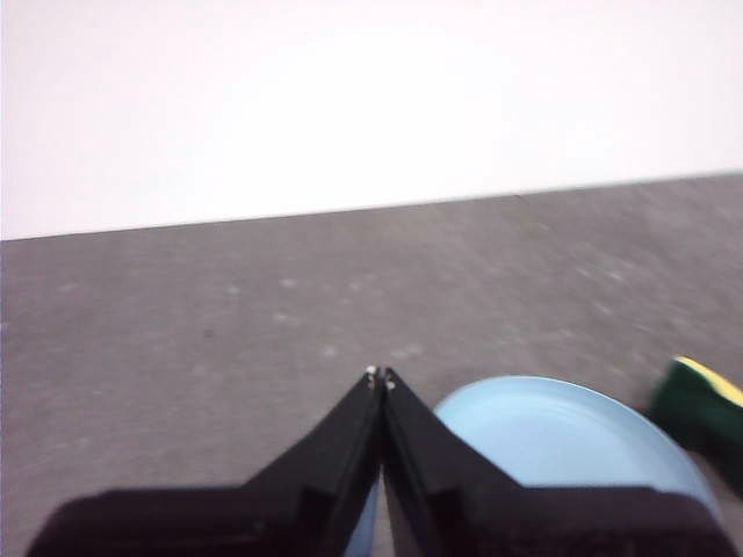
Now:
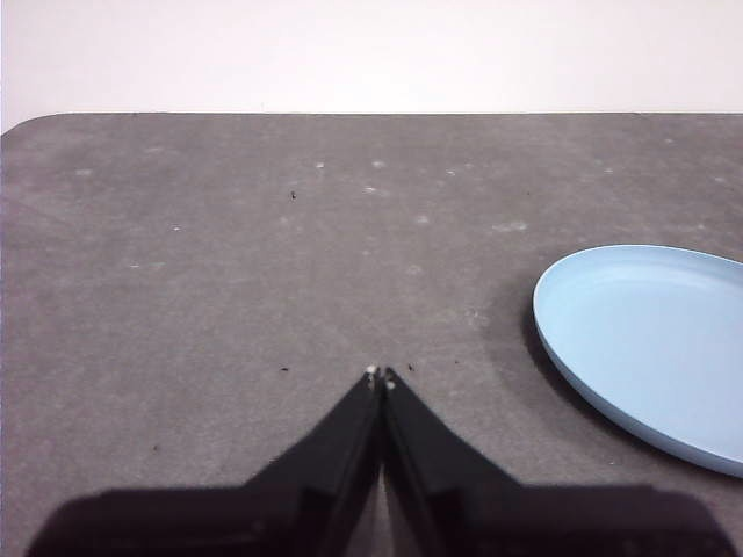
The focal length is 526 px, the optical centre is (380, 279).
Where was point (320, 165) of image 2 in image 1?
[235, 290]
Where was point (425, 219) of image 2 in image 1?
[331, 350]
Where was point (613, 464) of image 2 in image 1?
out of view
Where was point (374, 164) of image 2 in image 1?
[285, 283]
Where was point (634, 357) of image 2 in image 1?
hidden
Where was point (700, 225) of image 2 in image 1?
[565, 332]
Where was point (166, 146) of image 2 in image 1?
[80, 281]
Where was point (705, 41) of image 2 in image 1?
[570, 131]
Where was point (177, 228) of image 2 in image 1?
[98, 391]
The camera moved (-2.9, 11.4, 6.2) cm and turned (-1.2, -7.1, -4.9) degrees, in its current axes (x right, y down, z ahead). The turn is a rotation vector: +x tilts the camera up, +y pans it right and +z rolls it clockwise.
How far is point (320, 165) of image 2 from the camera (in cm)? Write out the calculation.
Match in image 1: (235, 290)
Lens distortion: small
Without the rotation = (235, 290) rotated by (1.2, 7.1, 4.9) degrees = (303, 269)
Disparity in y = 269 - 165 = 104 px
Pixels from centre = 269 - 279 = -10 px
Depth = (focal length * move down - pixels from centre * move ahead) / disparity = (526 * 11.4 - (-10) * 6.2) / 104 = (5996.4 - (-62)) / 104 = 6058.4 / 104 = 58.3 cm
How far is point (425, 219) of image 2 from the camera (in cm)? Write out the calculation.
Match in image 1: (331, 350)
Lens distortion: small
Without the rotation = (331, 350) rotated by (1.2, 7.1, 4.9) degrees = (391, 337)
Disparity in y = 337 - 219 = 118 px
Pixels from centre = 337 - 279 = 58 px
Depth = (focal length * move down - pixels from centre * move ahead) / disparity = (526 * 11.4 - 58 * 6.2) / 118 = (5996.4 - 359.6) / 118 = 5636.8 / 118 = 47.8 cm
